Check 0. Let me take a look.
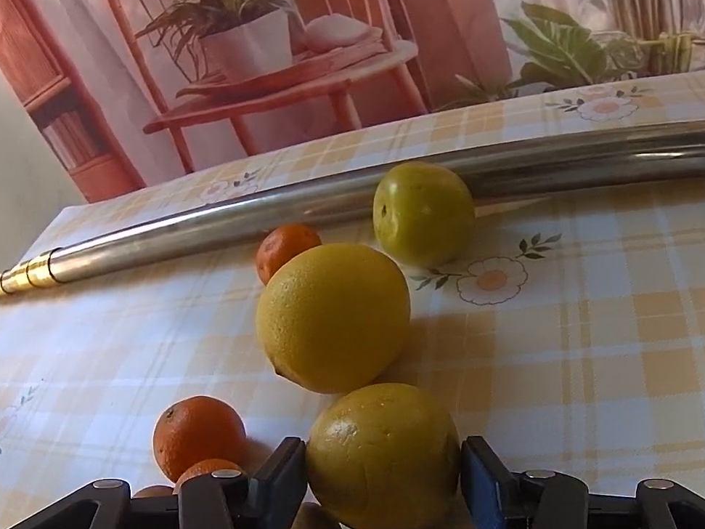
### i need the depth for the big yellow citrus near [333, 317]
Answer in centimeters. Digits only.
18.7

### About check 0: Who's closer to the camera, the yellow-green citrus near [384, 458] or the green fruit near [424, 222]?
yellow-green citrus

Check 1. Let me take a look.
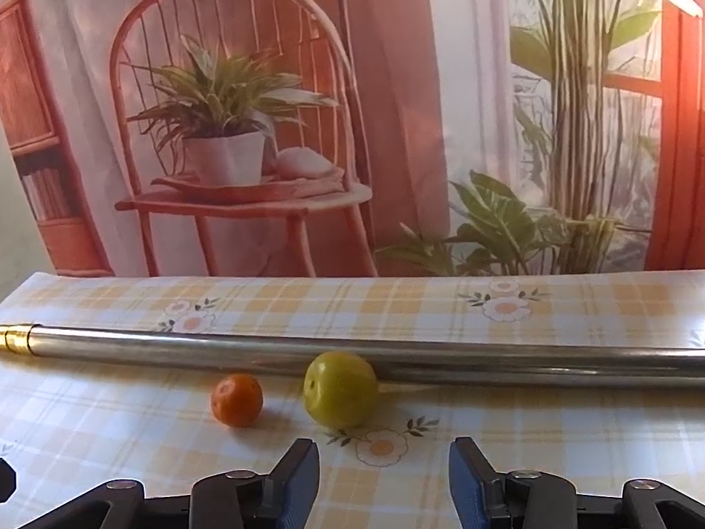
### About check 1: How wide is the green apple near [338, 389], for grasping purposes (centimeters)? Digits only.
4.8

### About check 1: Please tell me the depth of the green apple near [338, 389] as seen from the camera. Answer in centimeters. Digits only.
31.6

